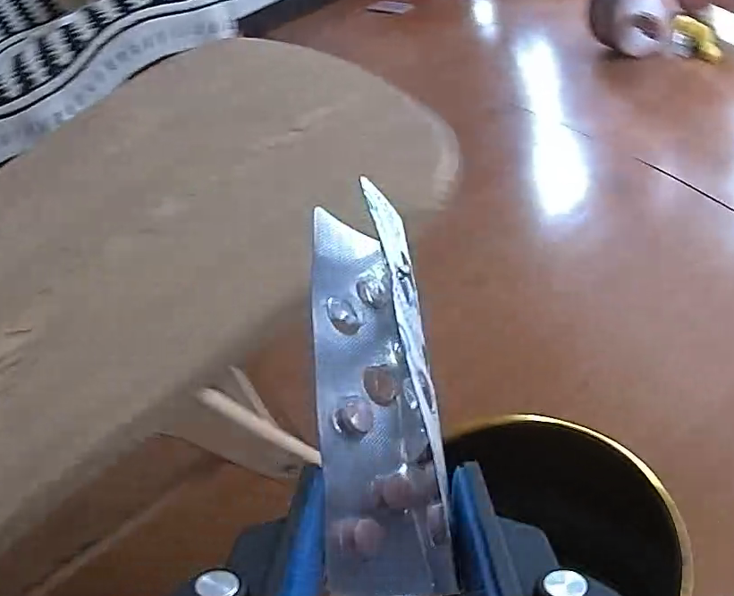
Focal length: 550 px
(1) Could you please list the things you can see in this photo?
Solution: I can see a gripper holding blister packaging, a large tan-brown object, a dark round container with a gold rim, a black-and-white patterned fabric, and a few small items on a shiny reddish-brown floor.
(2) Work out how far pixel (473, 533) is from the camera's viewpoint. (Unit: centimeters)
Solution: about 9.0 centimeters
(3) how far is it pixel (6, 475) to pixel (123, 431)
(Unit: centimeters)
Solution: about 8.7 centimeters
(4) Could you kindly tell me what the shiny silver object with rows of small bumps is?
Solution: It is a blister pack of the kind used for pills.
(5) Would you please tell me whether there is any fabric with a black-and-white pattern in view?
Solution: Yes, there is a black-and-white patterned fabric in the top left corner.
